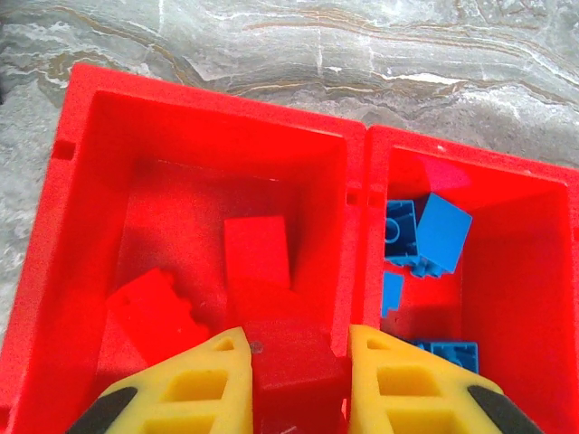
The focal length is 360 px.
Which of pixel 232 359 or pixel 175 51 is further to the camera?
pixel 175 51

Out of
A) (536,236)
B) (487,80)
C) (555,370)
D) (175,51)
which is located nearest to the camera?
(555,370)

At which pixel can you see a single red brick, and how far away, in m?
(294, 380), 0.068 m

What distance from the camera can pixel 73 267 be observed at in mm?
138

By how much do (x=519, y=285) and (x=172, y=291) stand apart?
19.1 centimetres

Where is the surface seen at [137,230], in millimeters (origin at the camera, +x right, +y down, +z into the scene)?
(-88, 7, 199)

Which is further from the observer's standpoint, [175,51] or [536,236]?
[175,51]

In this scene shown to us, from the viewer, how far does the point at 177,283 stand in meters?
0.20

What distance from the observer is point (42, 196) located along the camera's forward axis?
12.3 cm

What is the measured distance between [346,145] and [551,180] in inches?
4.41

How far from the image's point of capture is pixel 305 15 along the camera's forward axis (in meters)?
0.25

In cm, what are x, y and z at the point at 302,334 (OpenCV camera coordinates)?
(0.2, 2.8, 8.4)

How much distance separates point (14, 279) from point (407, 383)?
20.4 centimetres

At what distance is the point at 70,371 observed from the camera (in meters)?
0.15

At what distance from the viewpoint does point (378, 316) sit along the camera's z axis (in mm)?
145

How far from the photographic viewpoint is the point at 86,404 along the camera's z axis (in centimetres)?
17.4

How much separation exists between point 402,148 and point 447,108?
13.5 cm

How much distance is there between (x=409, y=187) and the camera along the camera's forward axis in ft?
0.67
